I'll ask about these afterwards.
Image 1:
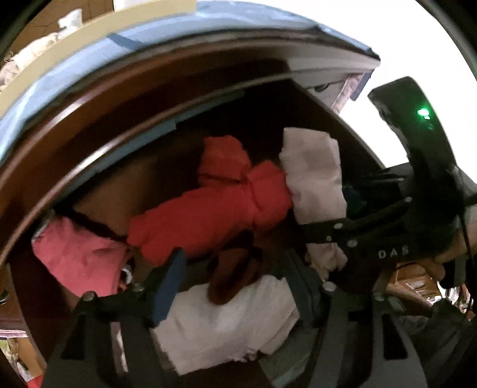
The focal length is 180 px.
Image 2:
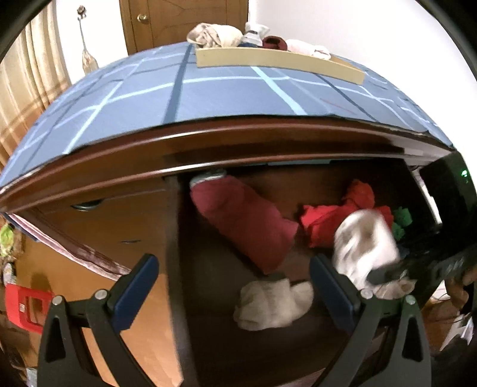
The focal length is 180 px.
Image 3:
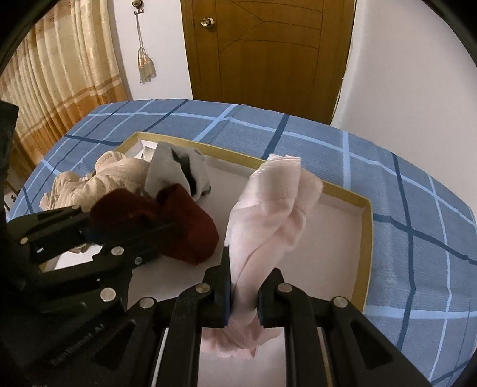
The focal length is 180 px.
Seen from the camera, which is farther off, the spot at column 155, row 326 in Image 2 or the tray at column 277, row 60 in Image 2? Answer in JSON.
{"value": "spot at column 155, row 326 in Image 2"}

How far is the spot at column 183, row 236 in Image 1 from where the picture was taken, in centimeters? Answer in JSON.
{"value_cm": 13.3}

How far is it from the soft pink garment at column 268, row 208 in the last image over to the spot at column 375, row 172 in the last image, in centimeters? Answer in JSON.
{"value_cm": 22.1}

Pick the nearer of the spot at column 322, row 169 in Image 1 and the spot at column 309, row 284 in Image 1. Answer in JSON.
{"value": "spot at column 309, row 284 in Image 1"}

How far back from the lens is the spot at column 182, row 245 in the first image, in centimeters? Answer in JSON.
{"value_cm": 13.2}

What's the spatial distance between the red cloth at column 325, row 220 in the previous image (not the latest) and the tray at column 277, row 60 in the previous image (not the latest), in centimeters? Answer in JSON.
{"value_cm": 23.9}

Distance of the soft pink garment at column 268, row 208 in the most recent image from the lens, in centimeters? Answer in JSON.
{"value_cm": 8.9}

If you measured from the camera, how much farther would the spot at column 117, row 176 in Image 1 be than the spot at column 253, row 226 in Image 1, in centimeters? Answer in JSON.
{"value_cm": 3.4}

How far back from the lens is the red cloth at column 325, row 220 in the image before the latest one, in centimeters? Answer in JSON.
{"value_cm": 21.2}

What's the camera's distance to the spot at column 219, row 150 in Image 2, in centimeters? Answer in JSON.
{"value_cm": 14.0}

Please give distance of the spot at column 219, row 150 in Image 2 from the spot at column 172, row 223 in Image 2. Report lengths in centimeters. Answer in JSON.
{"value_cm": 7.5}

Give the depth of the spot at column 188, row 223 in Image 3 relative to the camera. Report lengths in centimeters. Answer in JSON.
{"value_cm": 12.5}

